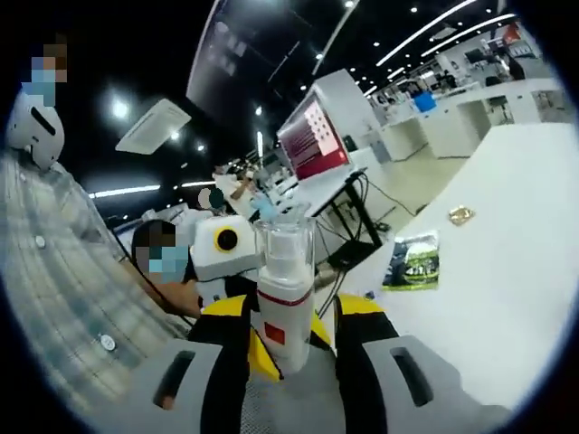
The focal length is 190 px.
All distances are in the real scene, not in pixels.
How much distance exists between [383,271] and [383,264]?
0.02 meters

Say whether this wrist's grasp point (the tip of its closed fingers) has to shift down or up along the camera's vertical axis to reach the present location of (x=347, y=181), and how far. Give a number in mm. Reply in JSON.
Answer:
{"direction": "up", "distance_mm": 133}

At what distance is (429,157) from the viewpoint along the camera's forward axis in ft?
7.83

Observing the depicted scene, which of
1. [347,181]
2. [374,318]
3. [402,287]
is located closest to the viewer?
[374,318]

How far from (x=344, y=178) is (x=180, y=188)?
5210 millimetres

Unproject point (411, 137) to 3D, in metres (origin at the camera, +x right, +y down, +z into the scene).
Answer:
(2.249, -1.417, 2.868)

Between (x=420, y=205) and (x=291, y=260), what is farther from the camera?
(x=420, y=205)

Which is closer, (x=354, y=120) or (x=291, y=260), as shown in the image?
(x=291, y=260)

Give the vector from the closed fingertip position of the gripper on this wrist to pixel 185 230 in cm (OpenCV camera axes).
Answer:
(-13.0, -3.7, 6.3)

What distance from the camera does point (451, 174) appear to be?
163.8 centimetres

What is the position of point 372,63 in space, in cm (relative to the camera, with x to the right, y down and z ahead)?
(232.8, -429.8, 385.3)

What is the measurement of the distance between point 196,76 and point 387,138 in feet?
11.24

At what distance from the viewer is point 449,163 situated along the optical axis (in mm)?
1850

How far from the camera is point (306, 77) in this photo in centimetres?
375.8

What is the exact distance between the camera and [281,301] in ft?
0.30

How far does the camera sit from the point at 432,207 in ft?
1.38

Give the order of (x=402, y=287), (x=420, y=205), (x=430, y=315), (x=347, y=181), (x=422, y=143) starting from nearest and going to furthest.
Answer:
(x=430, y=315) < (x=402, y=287) < (x=347, y=181) < (x=420, y=205) < (x=422, y=143)

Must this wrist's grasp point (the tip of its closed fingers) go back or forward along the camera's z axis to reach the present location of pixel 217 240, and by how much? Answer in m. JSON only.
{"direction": "forward", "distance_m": 0.053}

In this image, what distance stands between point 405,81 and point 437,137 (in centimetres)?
335.8

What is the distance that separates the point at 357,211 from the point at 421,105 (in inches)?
103.26

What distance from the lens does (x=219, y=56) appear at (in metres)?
0.43

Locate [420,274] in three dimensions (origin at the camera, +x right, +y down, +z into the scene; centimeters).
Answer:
(24.0, 11.4, 28.3)

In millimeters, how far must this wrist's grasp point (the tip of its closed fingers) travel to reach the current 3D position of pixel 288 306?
40

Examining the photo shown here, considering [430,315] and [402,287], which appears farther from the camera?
[402,287]

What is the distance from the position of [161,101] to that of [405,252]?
7.971 feet

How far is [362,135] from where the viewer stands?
4.06 meters

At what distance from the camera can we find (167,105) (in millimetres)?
1626
